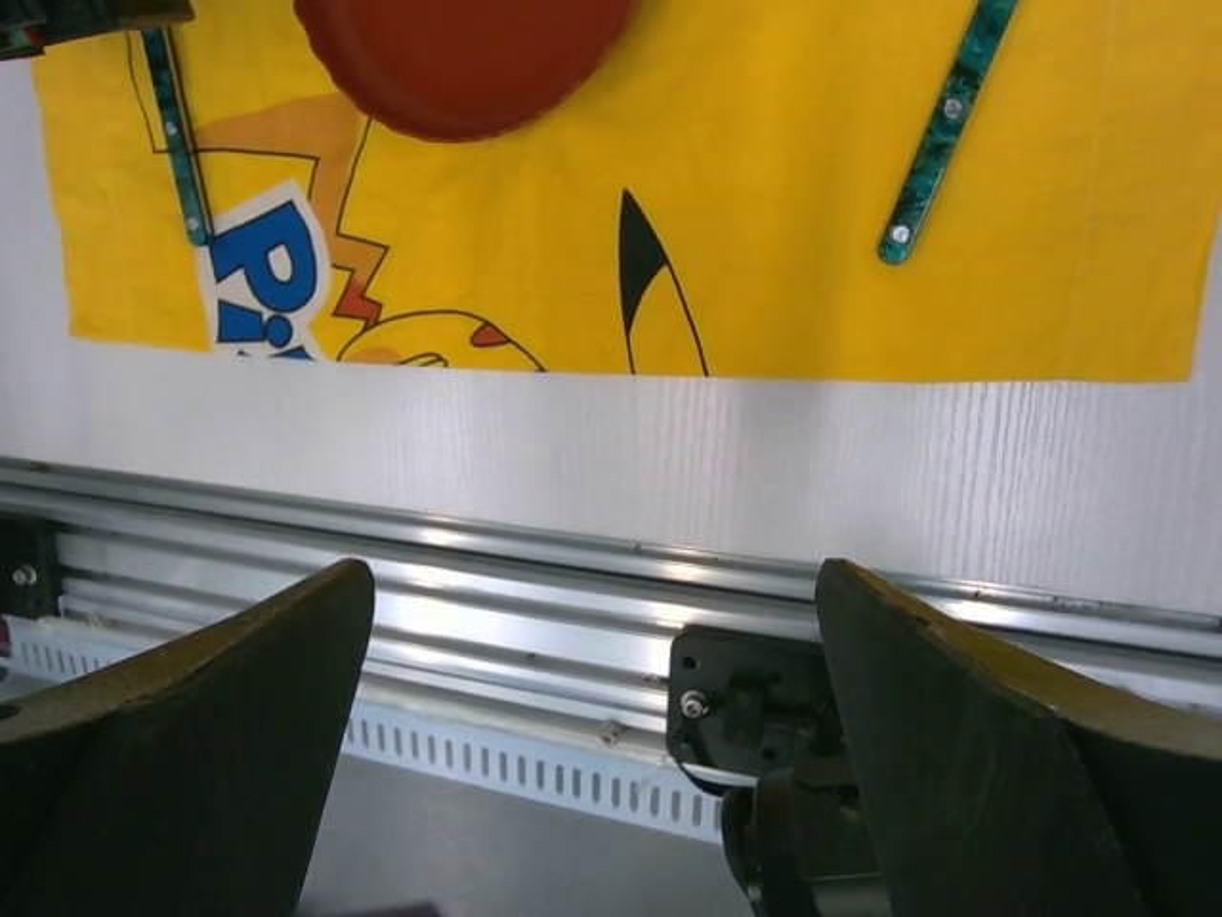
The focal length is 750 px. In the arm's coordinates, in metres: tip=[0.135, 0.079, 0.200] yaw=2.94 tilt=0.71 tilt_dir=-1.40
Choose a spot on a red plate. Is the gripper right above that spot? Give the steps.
Red plate: at (434, 67)
Going straight down, the gripper lands at: (731, 421)
Error right in the picture ≈ -0.135 m
Error up in the picture ≈ 0.151 m
Picture right, in the arm's axes = (cos(yaw), sin(yaw)) = (cos(2.94), sin(2.94)) = (-0.980, 0.200)
Picture up, in the arm's axes = (-sin(yaw), cos(yaw)) = (-0.200, -0.980)
Move = error right · picture right + error up · picture up = -0.135 · (-0.980, 0.200) + 0.151 · (-0.200, -0.980) = (0.102, -0.175) m
Target = tip + move = (0.135, 0.079) + (0.102, -0.175) = (0.237, -0.096) m
Distance to move = √(0.102² + (-0.175)²) = 0.203 m
Lined up (within 0.02 m)? 0.203 ≥ 0.02, so no
